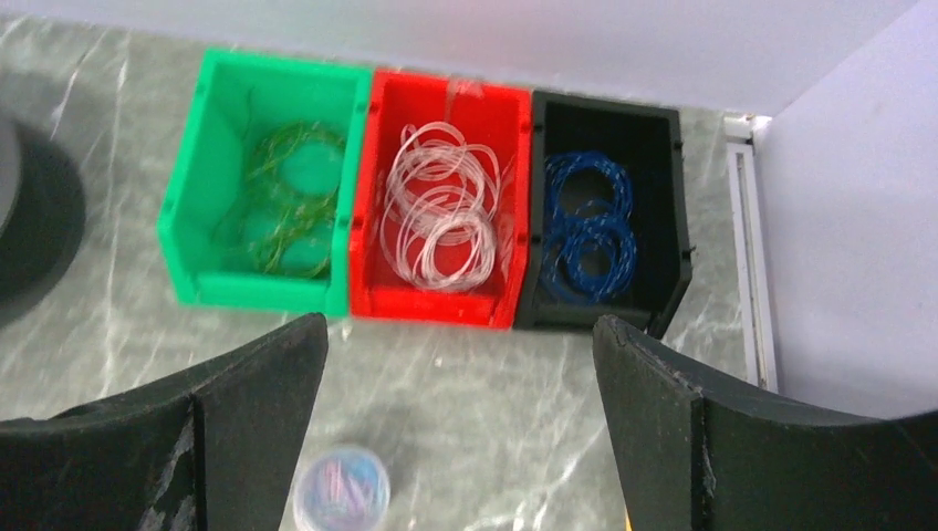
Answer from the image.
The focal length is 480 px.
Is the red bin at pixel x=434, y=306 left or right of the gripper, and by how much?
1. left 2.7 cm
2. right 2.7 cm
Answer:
1
